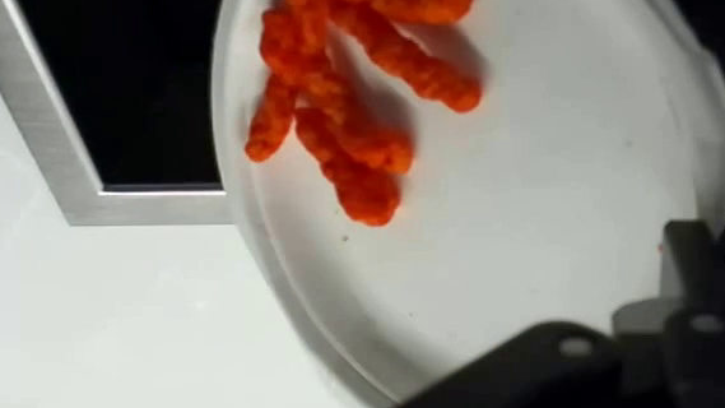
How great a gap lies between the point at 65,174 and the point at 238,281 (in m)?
0.073

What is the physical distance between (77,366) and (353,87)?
268 millimetres

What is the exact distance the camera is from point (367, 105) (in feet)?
0.672

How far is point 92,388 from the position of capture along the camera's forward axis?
43.8 cm

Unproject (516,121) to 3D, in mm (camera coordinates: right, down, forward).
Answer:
(30, -16, 179)

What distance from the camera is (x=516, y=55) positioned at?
0.174 metres

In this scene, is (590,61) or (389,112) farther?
(389,112)

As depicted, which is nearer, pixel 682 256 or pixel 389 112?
pixel 682 256

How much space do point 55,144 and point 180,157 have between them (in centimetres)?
3.9

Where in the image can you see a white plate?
(557, 152)

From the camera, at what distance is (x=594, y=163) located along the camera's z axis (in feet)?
0.563

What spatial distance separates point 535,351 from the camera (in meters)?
0.117

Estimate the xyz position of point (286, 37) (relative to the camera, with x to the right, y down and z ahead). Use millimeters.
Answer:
(-15, -35, 204)

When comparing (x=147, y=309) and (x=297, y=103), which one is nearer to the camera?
(x=297, y=103)

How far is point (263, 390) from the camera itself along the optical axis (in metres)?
0.424

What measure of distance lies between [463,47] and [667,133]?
4.4 cm

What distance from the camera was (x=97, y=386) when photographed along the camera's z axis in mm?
437

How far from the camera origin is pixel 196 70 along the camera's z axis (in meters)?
0.308
